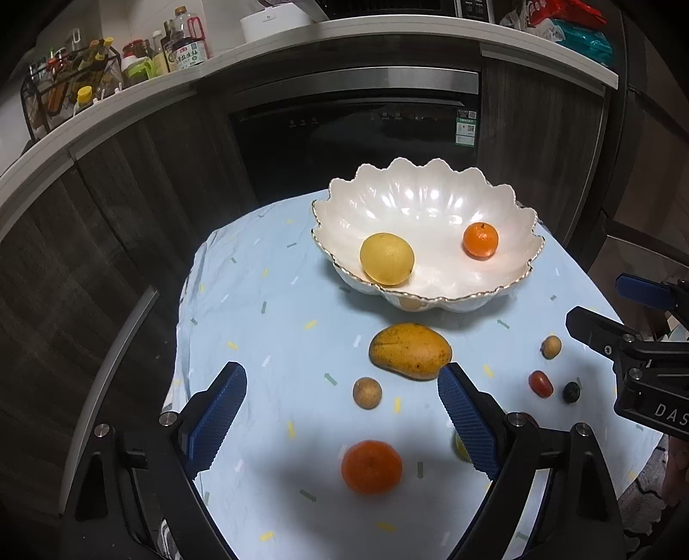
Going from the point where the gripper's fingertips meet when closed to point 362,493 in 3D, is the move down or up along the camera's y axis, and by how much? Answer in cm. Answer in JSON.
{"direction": "down", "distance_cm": 11.1}

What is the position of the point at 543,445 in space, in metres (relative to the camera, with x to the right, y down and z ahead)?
(0.060, 0.045, 0.052)

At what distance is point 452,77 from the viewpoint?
355mm

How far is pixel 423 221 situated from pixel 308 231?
6.87 inches

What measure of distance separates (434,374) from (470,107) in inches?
20.32

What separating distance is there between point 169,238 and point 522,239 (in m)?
0.643

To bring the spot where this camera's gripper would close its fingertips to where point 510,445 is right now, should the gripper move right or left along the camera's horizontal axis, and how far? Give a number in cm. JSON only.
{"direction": "right", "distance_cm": 5.1}

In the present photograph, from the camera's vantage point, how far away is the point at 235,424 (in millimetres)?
218

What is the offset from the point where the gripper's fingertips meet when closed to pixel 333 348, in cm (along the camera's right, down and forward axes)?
(-0.7, 2.1, 13.4)

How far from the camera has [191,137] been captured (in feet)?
1.555

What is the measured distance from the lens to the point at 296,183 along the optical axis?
0.658 metres

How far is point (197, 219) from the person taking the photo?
56.6 centimetres

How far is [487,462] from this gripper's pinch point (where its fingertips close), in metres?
0.085

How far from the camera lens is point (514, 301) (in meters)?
0.265

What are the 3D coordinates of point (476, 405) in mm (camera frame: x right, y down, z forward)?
(46, 38, 76)

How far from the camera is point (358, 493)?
170mm

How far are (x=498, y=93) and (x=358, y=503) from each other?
2.189ft

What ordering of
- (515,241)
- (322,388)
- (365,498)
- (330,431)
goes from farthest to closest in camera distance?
(515,241)
(322,388)
(330,431)
(365,498)

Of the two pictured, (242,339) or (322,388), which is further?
(242,339)

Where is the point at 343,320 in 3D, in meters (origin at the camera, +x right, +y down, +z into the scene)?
(0.002, 0.029, 0.286)

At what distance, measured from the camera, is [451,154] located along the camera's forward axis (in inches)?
19.45

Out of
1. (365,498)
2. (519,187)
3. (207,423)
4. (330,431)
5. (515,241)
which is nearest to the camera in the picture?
(207,423)

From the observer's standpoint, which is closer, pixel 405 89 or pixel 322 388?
pixel 322 388

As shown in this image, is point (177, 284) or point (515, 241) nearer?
point (515, 241)

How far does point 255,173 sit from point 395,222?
0.481 meters

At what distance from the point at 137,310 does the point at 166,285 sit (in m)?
0.094

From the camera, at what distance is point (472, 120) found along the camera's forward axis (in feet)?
1.361
